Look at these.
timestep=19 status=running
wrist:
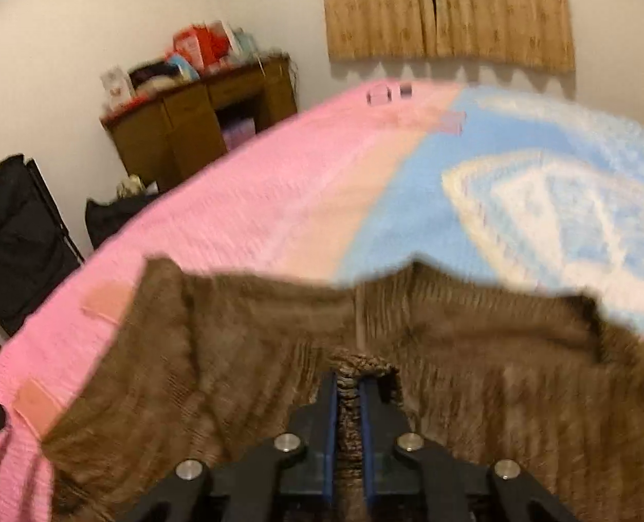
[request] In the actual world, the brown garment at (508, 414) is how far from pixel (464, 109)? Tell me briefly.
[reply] It's about 0.601 m.
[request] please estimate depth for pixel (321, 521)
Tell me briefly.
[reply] It's about 0.078 m away.
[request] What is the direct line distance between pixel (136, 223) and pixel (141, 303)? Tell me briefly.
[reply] I get 0.219 m.
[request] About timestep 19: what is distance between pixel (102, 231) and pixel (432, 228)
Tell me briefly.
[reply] Approximately 1.533 m.
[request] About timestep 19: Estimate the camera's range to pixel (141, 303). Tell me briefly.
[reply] Its depth is about 0.163 m.
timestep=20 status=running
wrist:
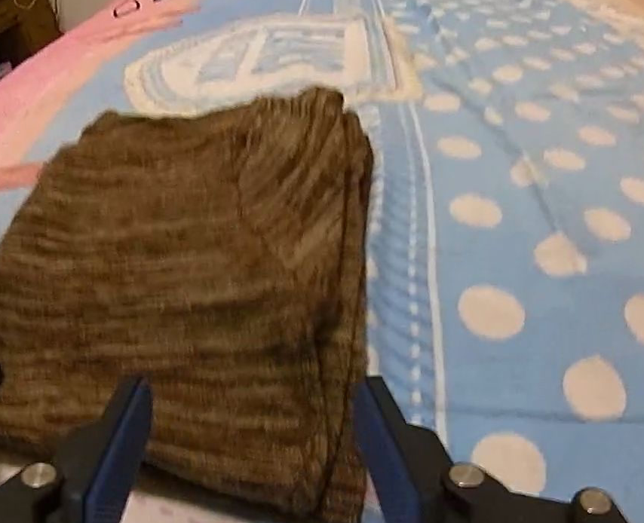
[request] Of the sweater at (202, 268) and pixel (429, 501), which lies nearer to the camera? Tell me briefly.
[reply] It looks like pixel (429, 501) is nearer.
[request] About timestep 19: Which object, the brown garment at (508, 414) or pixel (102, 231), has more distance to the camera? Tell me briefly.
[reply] Pixel (102, 231), by depth.
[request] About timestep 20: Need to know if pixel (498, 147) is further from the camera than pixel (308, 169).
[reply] yes
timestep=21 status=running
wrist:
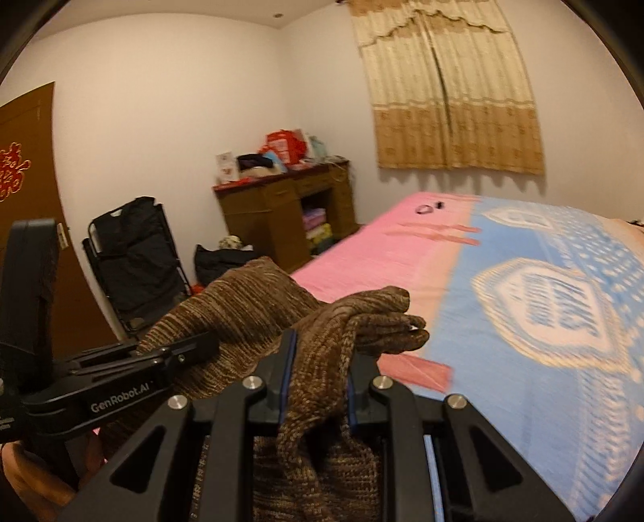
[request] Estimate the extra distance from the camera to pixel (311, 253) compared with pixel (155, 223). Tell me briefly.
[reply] Pixel (311, 253) sits 0.732 m further back.
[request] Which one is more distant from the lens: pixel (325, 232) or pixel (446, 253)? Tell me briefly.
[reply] I'd go with pixel (325, 232).
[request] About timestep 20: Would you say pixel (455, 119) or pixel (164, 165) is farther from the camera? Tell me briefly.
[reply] That would be pixel (455, 119).
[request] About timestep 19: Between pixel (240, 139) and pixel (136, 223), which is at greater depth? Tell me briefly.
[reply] Pixel (240, 139) is the more distant one.
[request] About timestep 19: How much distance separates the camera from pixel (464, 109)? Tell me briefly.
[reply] Roughly 0.530 m.
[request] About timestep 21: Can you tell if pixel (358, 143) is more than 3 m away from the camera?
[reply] no
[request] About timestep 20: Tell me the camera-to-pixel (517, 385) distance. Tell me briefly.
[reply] Approximately 0.167 m.
